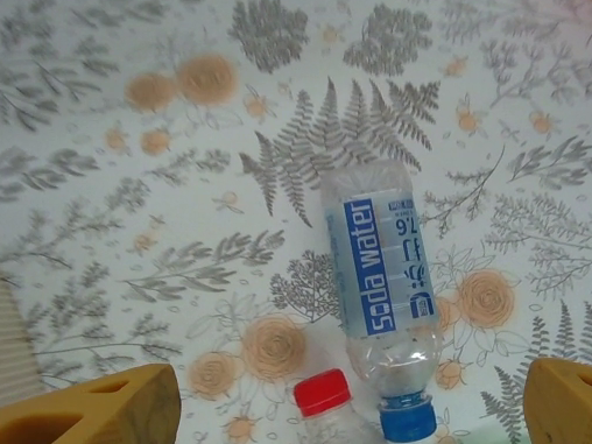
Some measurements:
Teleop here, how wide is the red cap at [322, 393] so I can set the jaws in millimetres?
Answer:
A gripper closing on the red cap at [322, 393] needs an opening of about 20 mm.
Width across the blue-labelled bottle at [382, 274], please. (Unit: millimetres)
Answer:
The span of the blue-labelled bottle at [382, 274] from edge to edge is 52 mm.
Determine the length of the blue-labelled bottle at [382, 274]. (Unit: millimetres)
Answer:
The actual length of the blue-labelled bottle at [382, 274] is close to 162 mm.
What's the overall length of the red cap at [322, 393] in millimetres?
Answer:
In the real world, the longest dimension of the red cap at [322, 393] is about 31 mm.
